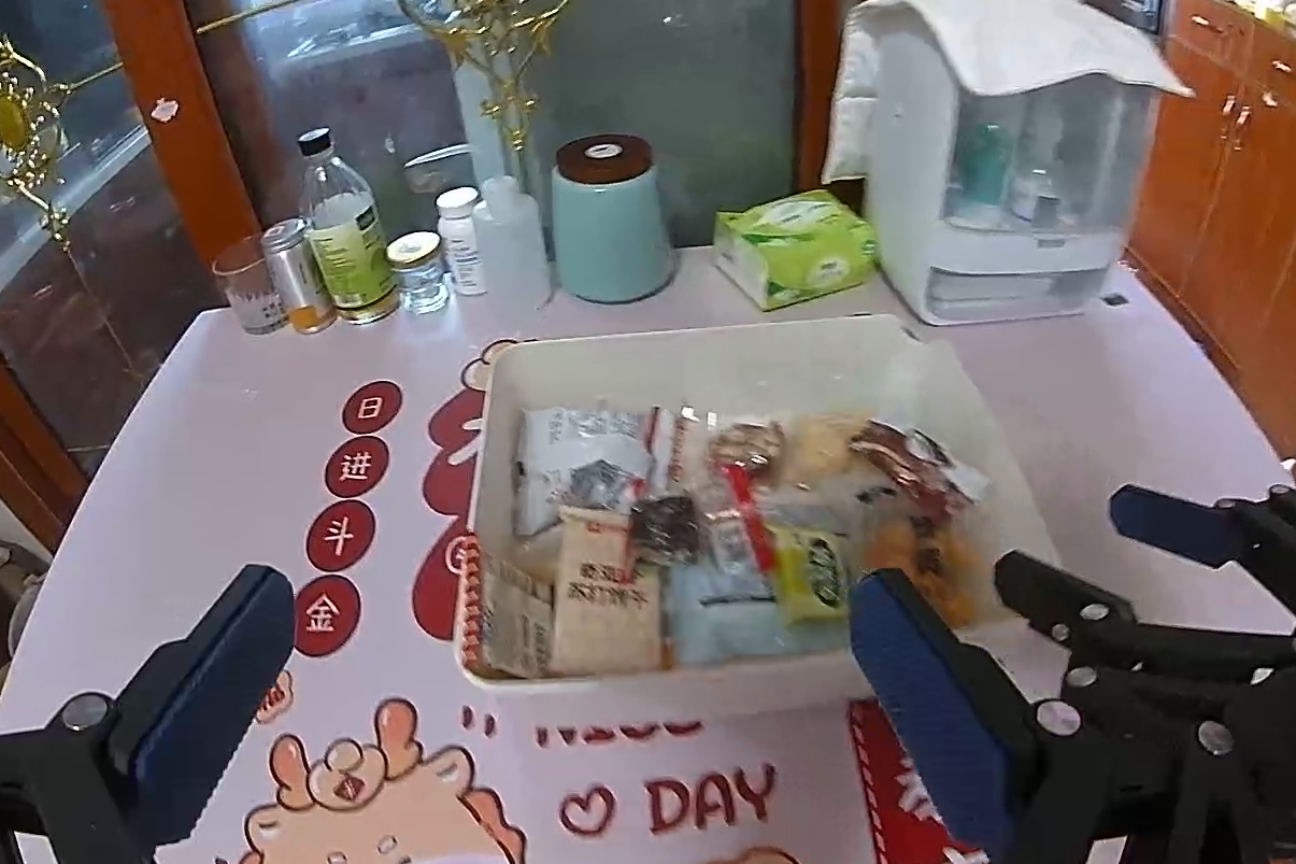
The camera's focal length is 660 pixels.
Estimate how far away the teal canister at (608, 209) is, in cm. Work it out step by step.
Physical span ~ 15.8 cm
Endpoints: (599, 134), (620, 302)
Apparent span = sqrt((620 - 599)**2 + (302 - 134)**2) = 169 px
Depth = focal length * physical span / apparent span = 660 * 15.8 / 169 = 61.7 cm
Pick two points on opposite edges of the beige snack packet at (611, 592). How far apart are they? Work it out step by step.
Physical span ~ 5.9 cm
Endpoints: (556, 590), (660, 595)
Apparent span = sqrt((660 - 556)**2 + (595 - 590)**2) = 104 px
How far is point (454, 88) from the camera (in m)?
0.60
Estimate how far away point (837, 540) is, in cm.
35.3
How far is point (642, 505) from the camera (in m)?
0.38
